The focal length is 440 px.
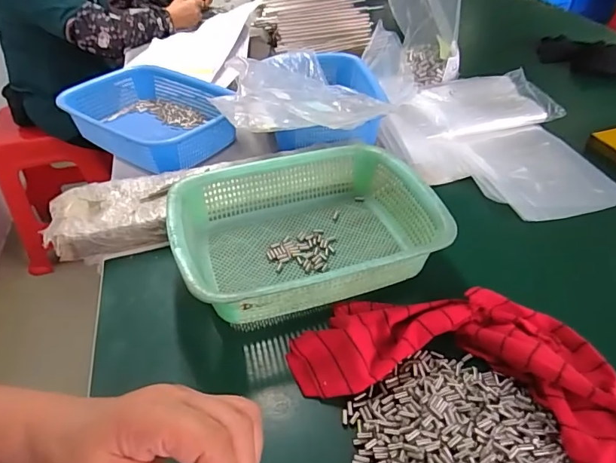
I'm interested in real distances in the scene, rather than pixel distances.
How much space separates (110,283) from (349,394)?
30.7 cm

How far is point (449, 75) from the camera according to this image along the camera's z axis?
0.846 m

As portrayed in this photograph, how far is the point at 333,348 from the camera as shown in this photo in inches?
16.83

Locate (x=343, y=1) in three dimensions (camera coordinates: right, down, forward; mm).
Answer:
(89, -570, 1099)

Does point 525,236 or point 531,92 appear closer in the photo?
point 525,236

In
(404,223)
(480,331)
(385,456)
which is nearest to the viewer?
(385,456)

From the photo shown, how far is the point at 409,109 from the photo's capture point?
0.787 m

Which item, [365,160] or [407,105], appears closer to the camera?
[365,160]

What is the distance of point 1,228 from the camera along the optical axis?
1.636 metres

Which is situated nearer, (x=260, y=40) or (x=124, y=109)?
(x=124, y=109)

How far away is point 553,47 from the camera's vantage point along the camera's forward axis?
1.026m

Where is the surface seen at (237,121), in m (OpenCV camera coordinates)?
(-0.096, -0.149, 0.603)

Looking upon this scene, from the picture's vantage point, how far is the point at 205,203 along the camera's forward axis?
56.2 centimetres

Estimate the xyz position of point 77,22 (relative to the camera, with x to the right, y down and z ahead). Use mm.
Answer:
(-527, -479, 1012)

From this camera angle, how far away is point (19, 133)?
4.245ft

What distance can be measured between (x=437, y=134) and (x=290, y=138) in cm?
25.3

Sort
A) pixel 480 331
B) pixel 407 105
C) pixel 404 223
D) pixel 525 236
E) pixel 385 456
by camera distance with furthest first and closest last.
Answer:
pixel 407 105, pixel 525 236, pixel 404 223, pixel 480 331, pixel 385 456

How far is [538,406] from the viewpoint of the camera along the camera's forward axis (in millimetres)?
394

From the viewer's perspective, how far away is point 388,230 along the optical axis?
578 mm

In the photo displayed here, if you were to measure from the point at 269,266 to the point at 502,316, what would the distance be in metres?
0.262

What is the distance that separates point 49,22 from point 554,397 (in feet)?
3.985

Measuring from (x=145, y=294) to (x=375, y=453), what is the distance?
30.3 centimetres

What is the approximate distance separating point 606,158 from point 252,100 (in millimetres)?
555
